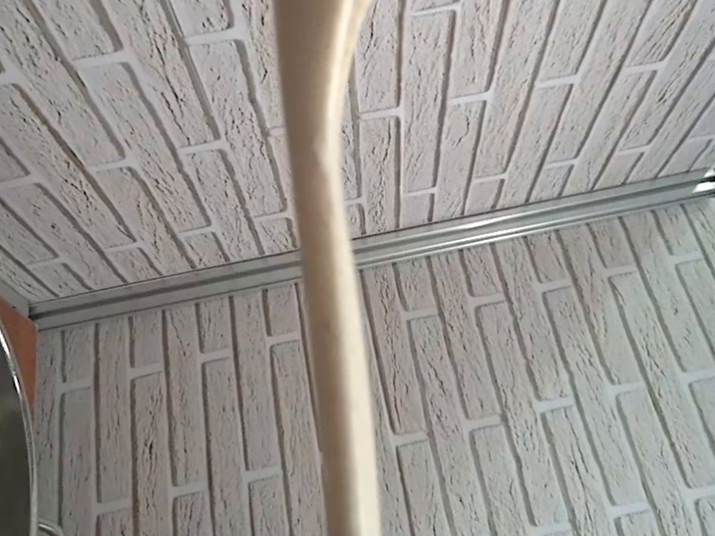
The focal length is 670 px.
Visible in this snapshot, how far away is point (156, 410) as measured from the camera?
864 millimetres

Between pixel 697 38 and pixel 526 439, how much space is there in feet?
1.532

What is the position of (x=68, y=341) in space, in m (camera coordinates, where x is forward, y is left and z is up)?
(0.896, 0.378, -0.085)

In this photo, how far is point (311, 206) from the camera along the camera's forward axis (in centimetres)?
7.8

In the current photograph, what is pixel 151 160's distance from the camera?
0.679 meters

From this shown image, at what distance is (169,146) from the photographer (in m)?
0.662

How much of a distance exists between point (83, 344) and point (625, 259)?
0.726m

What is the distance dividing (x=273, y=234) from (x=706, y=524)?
1.956ft

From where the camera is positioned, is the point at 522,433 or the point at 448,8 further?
the point at 522,433

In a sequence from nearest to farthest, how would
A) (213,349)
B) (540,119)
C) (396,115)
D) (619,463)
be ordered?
(396,115) → (540,119) → (619,463) → (213,349)

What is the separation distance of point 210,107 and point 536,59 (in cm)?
31.7

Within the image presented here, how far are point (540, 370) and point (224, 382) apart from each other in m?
0.398

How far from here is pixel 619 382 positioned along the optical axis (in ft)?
2.802

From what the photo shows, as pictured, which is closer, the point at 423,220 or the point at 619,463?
the point at 619,463

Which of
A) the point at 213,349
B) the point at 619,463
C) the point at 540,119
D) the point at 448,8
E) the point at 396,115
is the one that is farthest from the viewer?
the point at 213,349

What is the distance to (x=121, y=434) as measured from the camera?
0.856 meters

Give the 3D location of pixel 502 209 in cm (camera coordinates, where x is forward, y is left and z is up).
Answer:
(91.9, -19.8, 7.8)

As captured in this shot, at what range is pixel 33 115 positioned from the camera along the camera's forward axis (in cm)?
58.1

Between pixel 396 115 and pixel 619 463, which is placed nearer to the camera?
pixel 396 115

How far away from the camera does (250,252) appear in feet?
2.931

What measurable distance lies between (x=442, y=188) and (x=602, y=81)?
22.8cm

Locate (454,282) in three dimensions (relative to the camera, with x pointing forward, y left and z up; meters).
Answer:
(0.904, -0.128, -0.015)

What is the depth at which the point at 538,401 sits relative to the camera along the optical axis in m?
0.849
